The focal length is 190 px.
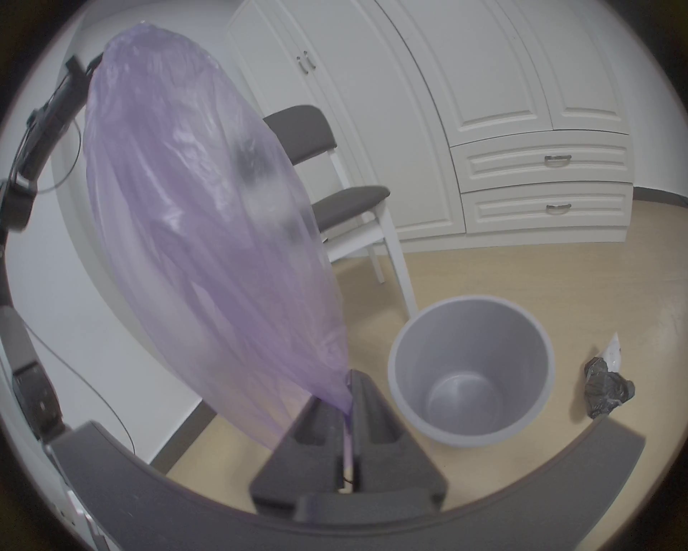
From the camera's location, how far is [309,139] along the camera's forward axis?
53.4 cm

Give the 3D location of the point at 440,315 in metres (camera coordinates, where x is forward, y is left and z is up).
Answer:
(0.301, -0.170, -0.068)

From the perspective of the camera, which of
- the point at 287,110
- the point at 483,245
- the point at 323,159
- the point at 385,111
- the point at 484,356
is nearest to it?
the point at 484,356

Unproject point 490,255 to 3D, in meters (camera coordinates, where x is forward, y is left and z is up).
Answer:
(0.657, -0.615, 0.085)

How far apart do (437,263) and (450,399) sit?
23.79 inches

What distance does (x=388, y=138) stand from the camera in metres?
0.634

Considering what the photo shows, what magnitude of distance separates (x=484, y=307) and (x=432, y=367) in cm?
15.4

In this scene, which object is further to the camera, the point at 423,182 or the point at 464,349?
the point at 423,182

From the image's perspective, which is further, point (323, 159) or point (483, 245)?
point (323, 159)

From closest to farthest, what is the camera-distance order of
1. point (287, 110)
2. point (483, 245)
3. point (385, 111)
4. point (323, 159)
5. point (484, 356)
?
point (484, 356), point (287, 110), point (385, 111), point (483, 245), point (323, 159)

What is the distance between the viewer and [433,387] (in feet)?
1.078

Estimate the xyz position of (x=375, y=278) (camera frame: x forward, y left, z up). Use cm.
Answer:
(89.4, -15.3, -1.3)

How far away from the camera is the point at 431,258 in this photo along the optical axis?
83.1 centimetres

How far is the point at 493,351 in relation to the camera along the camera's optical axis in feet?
0.867

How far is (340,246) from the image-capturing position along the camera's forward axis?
1.158 feet

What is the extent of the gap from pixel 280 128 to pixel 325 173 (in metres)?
0.398

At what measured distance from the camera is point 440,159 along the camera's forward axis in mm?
587

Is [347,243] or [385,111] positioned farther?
[385,111]

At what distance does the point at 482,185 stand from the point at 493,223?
16.8cm

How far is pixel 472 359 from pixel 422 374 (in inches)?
4.26

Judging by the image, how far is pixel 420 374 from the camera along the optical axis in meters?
0.313

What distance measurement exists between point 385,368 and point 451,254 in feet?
1.990

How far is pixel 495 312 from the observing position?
0.249 metres
